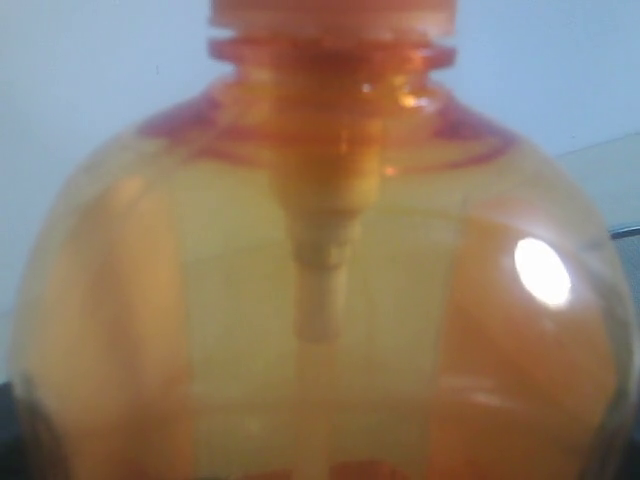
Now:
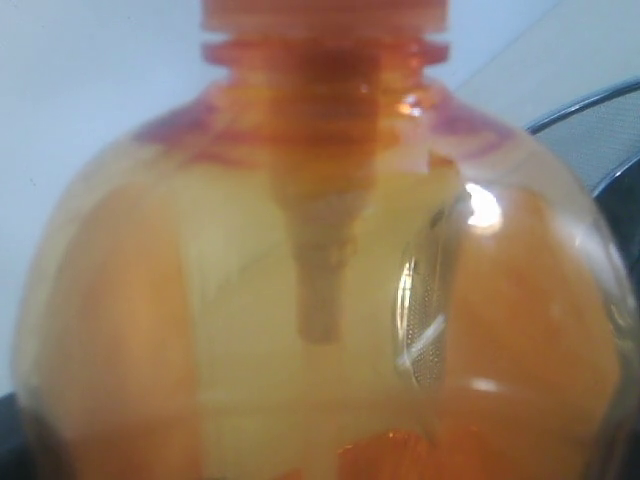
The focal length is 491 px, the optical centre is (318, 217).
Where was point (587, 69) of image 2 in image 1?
out of view
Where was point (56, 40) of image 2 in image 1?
out of view
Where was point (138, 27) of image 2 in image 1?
out of view
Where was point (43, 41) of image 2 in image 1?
out of view
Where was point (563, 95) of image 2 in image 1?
out of view
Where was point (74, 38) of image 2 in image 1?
out of view
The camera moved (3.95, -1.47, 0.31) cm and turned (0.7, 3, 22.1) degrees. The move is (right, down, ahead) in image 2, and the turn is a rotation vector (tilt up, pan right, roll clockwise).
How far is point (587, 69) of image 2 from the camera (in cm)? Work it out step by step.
Same point in image 1: out of view, so can't triangulate
Estimated depth: about 40.7 cm
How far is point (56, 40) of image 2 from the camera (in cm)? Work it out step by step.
Same point in image 1: out of view, so can't triangulate
Estimated depth: about 35.7 cm
